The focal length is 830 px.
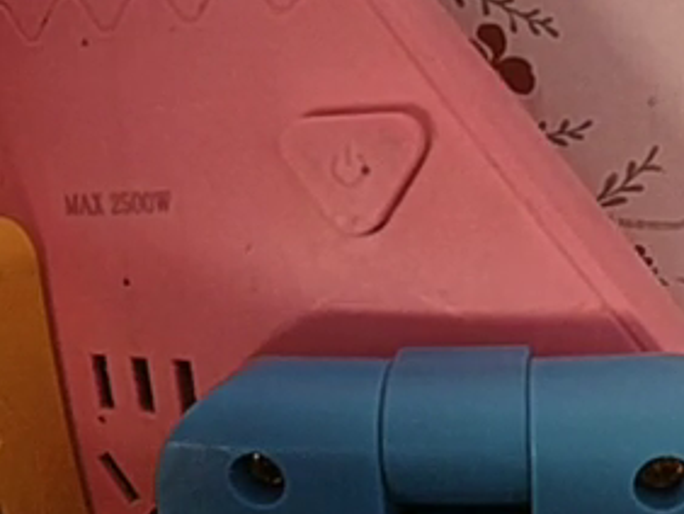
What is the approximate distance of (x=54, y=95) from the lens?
9.8cm

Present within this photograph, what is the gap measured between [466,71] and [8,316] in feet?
0.204

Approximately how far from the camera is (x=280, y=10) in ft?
0.286

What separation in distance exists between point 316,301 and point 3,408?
0.135ft

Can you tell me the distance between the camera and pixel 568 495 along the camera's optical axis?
0.074 meters

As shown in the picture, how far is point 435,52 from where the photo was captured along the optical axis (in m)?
0.084

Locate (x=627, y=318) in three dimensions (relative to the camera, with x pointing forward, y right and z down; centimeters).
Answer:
(8.4, 3.0, 0.7)

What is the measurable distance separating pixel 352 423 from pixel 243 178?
0.030 metres

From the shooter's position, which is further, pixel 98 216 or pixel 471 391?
pixel 98 216

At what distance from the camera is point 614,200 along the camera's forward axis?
11.9cm

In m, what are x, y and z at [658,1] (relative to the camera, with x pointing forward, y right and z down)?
(0.115, 0.048, -0.039)

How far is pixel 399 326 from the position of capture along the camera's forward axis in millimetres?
90

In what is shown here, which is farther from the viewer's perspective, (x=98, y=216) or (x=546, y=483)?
(x=98, y=216)

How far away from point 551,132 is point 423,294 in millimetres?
46

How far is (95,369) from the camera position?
104mm

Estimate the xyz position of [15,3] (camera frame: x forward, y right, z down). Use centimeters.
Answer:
(9.7, -4.3, -3.1)

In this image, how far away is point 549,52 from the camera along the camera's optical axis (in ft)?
0.397

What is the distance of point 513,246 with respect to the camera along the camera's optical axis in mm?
85

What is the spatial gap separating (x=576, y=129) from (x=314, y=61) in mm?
51

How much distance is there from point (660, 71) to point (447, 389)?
2.62 inches
